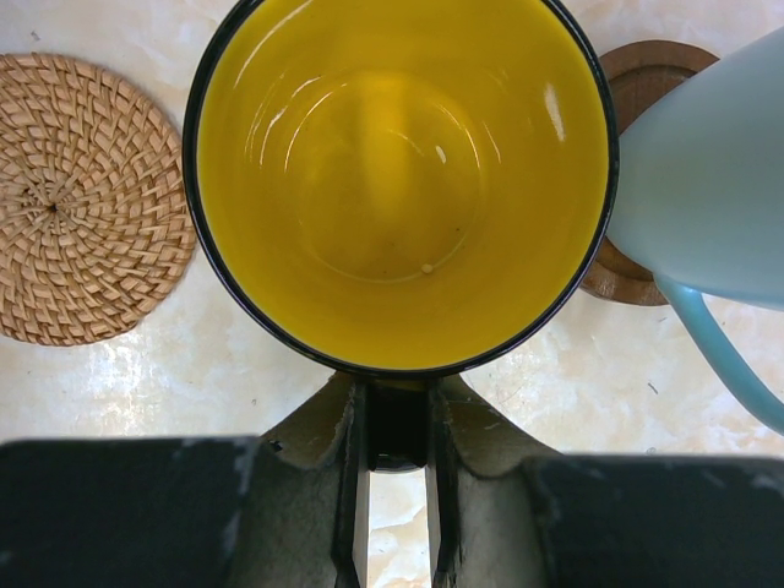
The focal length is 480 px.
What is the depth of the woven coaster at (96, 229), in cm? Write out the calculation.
Physical size ≈ 10.2 cm
Edge pixels: (97, 67), (97, 339)
Size in the image = 339 - 67 = 272 px
Distance from the camera = focal length × physical size / size in the image = 480 × 10.2 / 272 = 18.0 cm
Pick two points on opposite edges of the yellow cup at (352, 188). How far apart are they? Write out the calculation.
Physical size ≈ 8.6 cm
Edge pixels: (186, 188), (614, 188)
Size in the image = 614 - 186 = 428 px
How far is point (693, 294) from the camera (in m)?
0.176
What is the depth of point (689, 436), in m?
0.226
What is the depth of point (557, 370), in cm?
21.4
